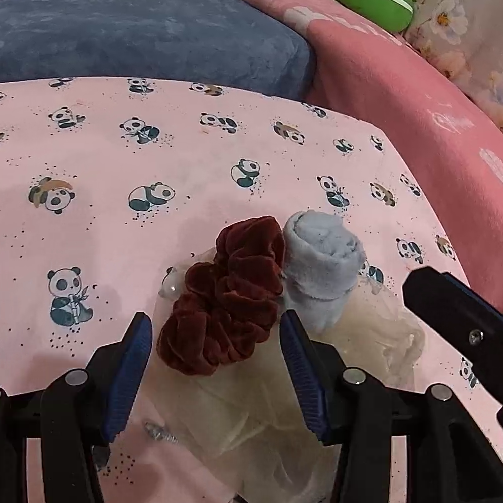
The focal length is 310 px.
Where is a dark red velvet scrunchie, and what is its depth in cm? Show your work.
Position in the image: (223, 297)
Edge pixels: (198, 375), (265, 216)
Size in the image = sqrt((265 - 198)**2 + (375 - 216)**2) = 173 px
Physical size ~ 8.2 cm
Depth = focal length * physical size / size in the image = 310 * 8.2 / 173 = 14.7 cm
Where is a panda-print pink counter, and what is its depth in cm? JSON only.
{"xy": [12, 211], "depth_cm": 17.9}
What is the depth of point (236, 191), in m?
0.232
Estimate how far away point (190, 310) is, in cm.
14.0
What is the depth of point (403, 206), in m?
0.292
